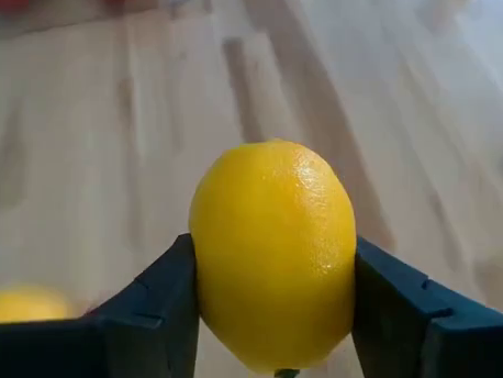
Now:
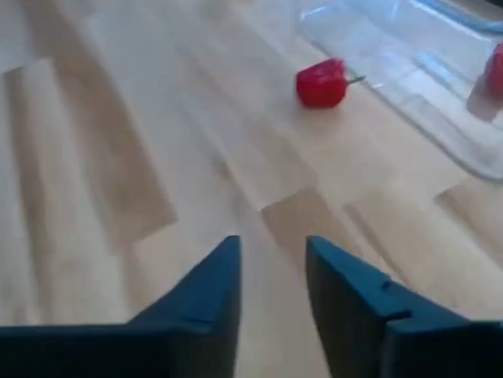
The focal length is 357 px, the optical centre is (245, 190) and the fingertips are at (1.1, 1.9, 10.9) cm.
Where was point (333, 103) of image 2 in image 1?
out of view
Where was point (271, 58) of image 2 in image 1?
[493, 98]
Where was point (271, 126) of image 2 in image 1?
[485, 174]
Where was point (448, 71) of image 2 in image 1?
out of view
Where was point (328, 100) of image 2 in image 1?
out of view
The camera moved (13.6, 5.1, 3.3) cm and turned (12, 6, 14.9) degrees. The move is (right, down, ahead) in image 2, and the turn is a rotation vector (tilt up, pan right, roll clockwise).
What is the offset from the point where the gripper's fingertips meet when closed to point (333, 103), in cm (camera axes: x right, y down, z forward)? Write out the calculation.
Same point in image 1: out of view, so can't triangulate
Estimated depth ≈ 25.2 cm
Right of the camera = (x − centre x) × depth / focal length = (333 − 245) × 25.2 / 357 = 6.2 cm
Down from the camera = (y − centre y) × depth / focal length = (103 − 190) × 25.2 / 357 = -6.1 cm
Offset = (right, down, depth) − fingertips = (6.2, -6.1, 25.2) − (1.1, 1.9, 10.9) = (5.1, -8.0, 14.3) cm
Between the fingers? no
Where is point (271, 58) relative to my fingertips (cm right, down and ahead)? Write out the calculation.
Same point in image 1: (493, 98)
Lens distortion: small
With the camera's turn undone = (493, 98) rotated by (-12, -6, -14.9) degrees = (413, 128)
Disparity in x = 413 − 271 = 142 px
Pixels from centre = 413 − 245 = 168 px
Depth = (focal length × move right − pixels from centre × move ahead) / disparity = (357 × 13.6 − 168 × 3.3) / 142 = (4855.2 − 554.4) / 142 = 4300.8 / 142 = 30.3 cm
Right of the camera = (x − centre x) × depth / focal length = (271 − 245) × 30.3 / 357 = 2.2 cm
Down from the camera = (y − centre y) × depth / focal length = (58 − 190) × 30.3 / 357 = -11.2 cm
Offset = (right, down, depth) − fingertips = (2.2, -11.2, 30.3) − (1.1, 1.9, 10.9) = (1.1, -13.1, 19.4) cm
Between the fingers? no
